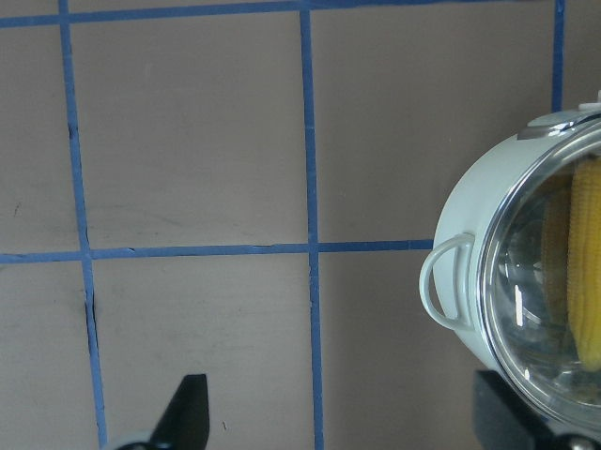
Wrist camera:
The distance between the lens and the spot at pixel (87, 279) is 46.0 cm.
The range from the camera to the spot at pixel (458, 355) is 45.3 cm.
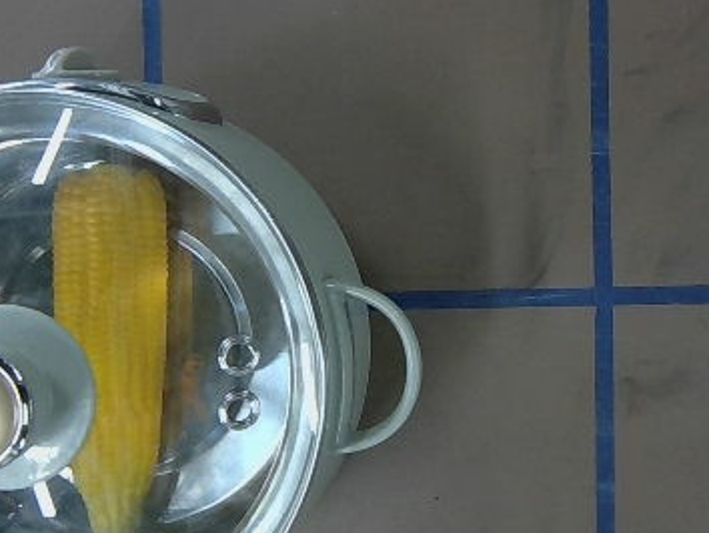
The distance between the lens and the spot at pixel (21, 65) is 52.3 cm.
The range from the camera to the spot at pixel (409, 201) is 49.9 cm.
